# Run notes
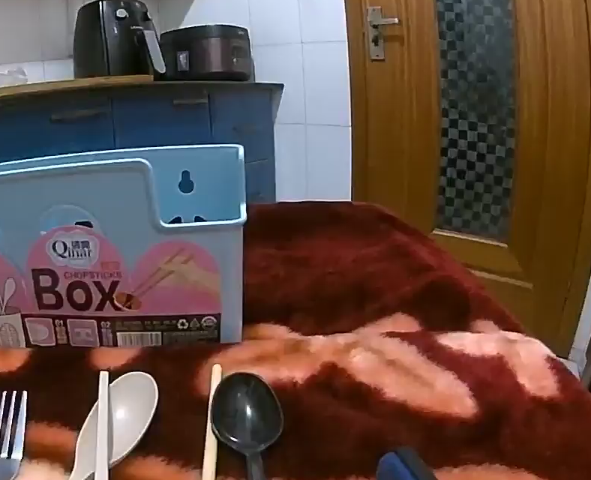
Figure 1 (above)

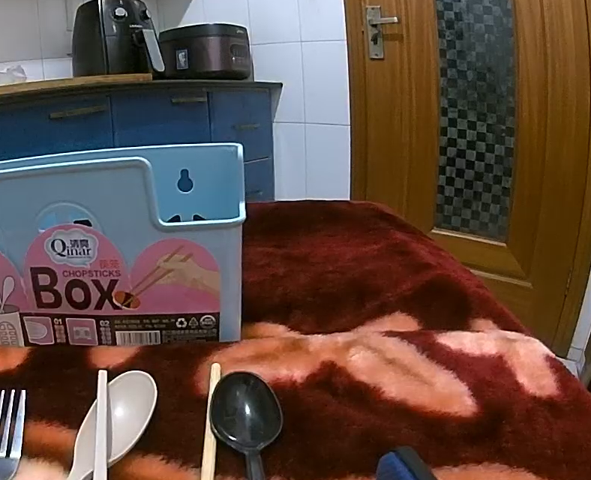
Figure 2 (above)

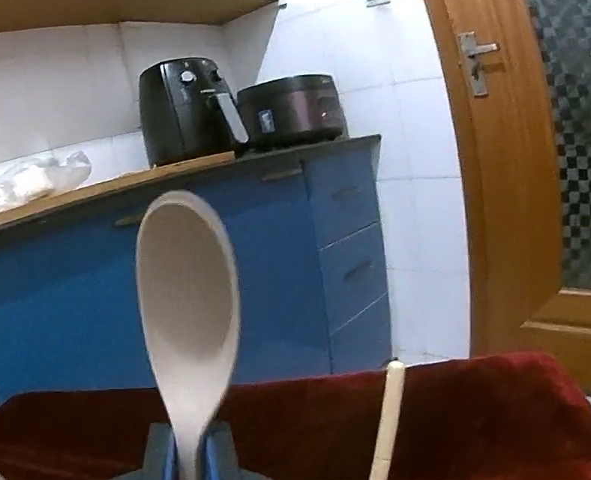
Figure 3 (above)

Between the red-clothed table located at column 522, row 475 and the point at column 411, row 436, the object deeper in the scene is the point at column 411, row 436.
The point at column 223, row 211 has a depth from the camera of 93.7 cm.
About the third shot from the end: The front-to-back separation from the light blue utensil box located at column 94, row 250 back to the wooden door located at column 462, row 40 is 105.9 cm.
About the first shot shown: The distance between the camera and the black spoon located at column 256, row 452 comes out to 15.9 cm.
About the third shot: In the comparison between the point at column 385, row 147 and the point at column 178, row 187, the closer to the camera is the point at column 178, row 187.
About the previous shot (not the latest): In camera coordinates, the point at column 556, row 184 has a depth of 128.0 cm.
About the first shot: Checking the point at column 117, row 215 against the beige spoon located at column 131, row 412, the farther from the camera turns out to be the point at column 117, row 215.
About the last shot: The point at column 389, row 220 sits 149.5 cm from the camera.
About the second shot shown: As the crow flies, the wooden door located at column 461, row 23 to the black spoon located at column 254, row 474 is 147.1 cm.
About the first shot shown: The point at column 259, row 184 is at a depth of 159.7 cm.
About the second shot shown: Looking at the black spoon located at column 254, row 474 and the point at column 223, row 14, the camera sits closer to the black spoon located at column 254, row 474.
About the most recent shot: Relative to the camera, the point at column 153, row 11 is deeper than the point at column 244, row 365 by 29.5 cm.
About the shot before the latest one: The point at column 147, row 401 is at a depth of 17.9 cm.
